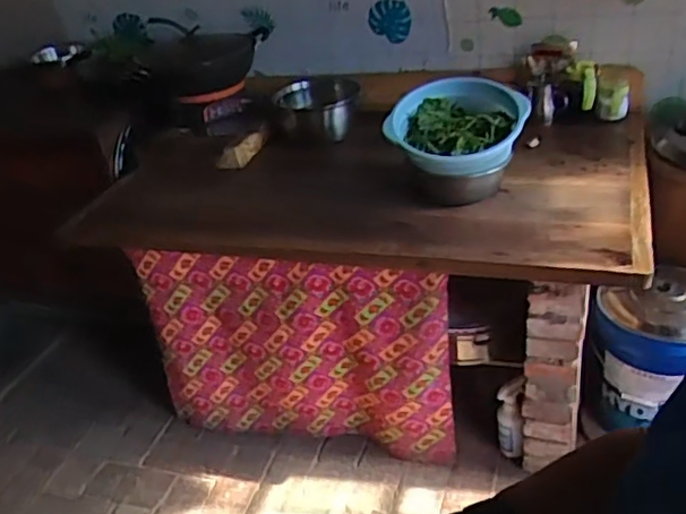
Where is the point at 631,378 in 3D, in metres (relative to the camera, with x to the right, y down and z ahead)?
(0.695, 0.294, 1.653)

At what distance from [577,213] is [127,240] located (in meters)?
1.031

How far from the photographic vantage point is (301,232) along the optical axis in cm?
157.6

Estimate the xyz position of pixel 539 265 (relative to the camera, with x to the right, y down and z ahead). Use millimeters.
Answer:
(384, 17, 1340)

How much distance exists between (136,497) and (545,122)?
153.8cm

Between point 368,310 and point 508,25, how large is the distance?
0.990 m

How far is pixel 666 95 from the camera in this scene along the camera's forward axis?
1926 mm

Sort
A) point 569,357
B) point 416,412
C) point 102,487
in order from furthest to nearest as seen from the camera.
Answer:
point 102,487
point 416,412
point 569,357

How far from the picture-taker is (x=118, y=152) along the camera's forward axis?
1979 millimetres

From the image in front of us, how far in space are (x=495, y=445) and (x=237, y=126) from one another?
1.207 metres

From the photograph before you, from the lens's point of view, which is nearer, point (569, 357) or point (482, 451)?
point (569, 357)

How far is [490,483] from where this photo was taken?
174.4 cm

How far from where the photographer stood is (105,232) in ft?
5.247

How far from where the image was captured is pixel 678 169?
1639 mm

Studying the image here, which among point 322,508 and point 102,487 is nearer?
point 322,508

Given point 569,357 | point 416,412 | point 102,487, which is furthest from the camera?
point 102,487

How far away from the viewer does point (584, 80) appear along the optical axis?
73.43 inches

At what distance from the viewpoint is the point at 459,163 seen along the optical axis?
1.464 meters

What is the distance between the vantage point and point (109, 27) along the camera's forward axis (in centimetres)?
235.6

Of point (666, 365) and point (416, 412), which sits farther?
point (416, 412)

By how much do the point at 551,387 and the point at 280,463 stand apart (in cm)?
78.0

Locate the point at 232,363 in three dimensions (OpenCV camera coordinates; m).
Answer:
(-0.301, 0.291, 1.865)

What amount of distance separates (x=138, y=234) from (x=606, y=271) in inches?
40.43
